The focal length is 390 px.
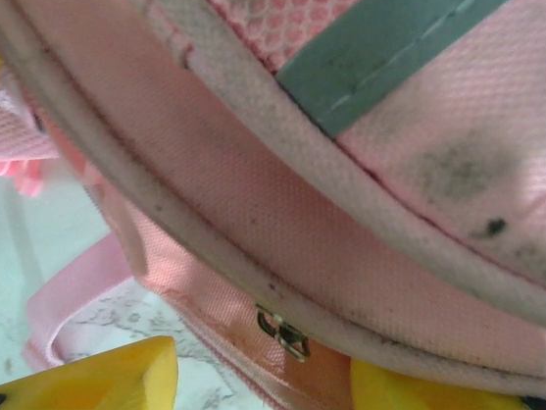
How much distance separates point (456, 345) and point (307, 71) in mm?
49

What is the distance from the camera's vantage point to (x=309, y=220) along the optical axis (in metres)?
0.06

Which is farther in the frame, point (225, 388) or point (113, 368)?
point (225, 388)

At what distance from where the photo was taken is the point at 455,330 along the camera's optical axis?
0.06 metres

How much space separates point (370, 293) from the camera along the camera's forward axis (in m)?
0.06

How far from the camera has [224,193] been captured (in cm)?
6.4

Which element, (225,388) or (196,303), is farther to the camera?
(225,388)

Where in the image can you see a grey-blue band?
[391, 45]

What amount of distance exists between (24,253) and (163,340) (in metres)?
0.14

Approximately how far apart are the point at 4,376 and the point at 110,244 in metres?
0.09

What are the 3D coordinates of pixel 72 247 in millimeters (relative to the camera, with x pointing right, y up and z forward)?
(-93, -20, 174)

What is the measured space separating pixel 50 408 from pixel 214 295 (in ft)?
0.11

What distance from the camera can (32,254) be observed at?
18.1cm

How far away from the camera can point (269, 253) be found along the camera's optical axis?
0.212 feet

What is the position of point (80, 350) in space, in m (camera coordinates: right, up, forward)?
(-0.086, -0.065, 0.168)

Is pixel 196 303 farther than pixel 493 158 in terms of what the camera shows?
Yes

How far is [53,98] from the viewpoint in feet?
0.20

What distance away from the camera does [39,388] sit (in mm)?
65
